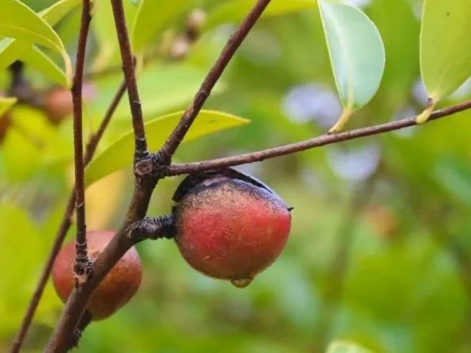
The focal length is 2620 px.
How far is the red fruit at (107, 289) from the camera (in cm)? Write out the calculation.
Opposite edges: (51, 275), (142, 275)
Real span ≈ 2.6 cm
Span in the image = 142 - 51 = 91 px
Distance from the camera = focal length × real span / span in the image = 2620 × 2.6 / 91 = 74.9 cm
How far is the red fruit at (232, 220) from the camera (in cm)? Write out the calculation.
Opposite edges: (175, 227), (291, 227)
Real span ≈ 3.2 cm
Span in the image = 291 - 175 = 116 px
Distance from the camera = focal length × real span / span in the image = 2620 × 3.2 / 116 = 72.3 cm
